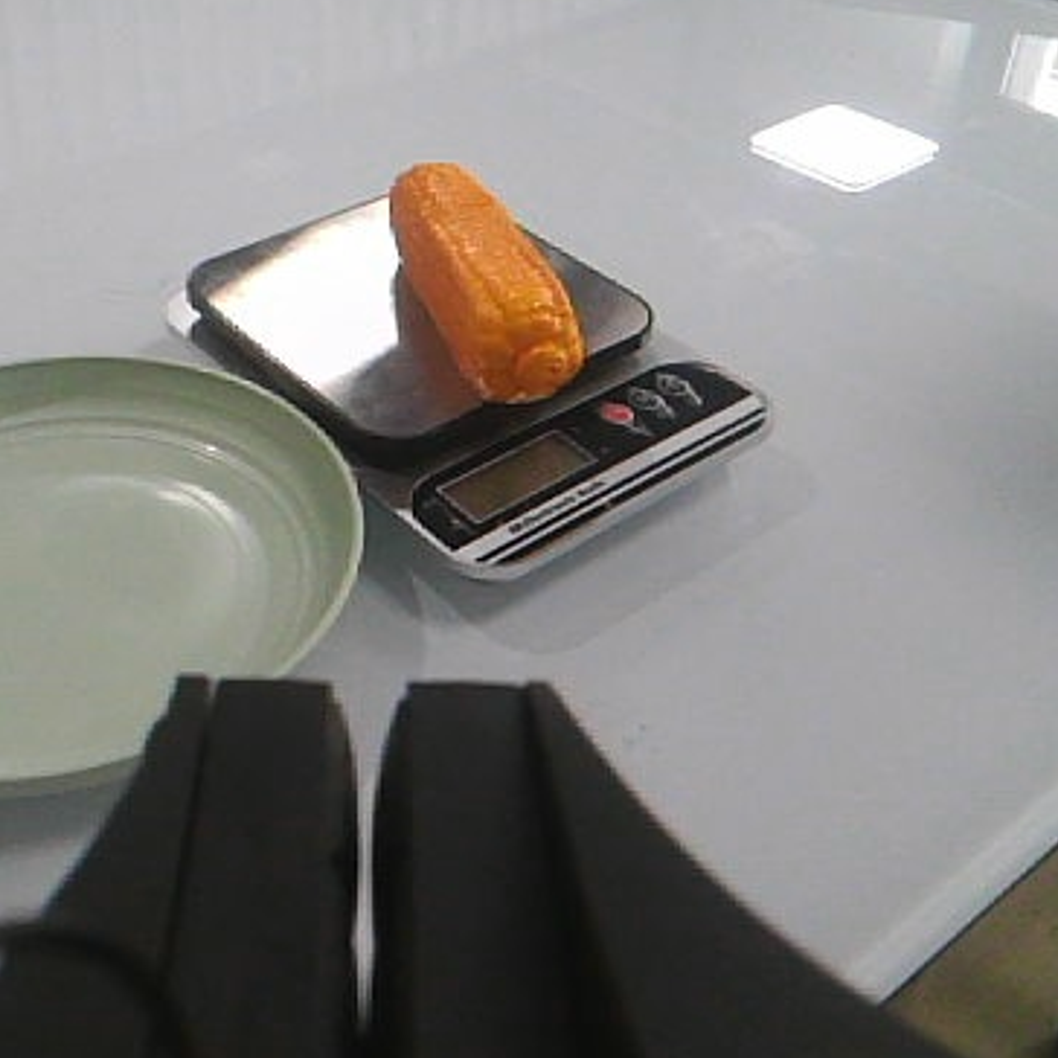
Find the true width of the corn. Don't use digits. four centimetres
What depth does the camera see the scale at? Don't use digits. fifty-three centimetres
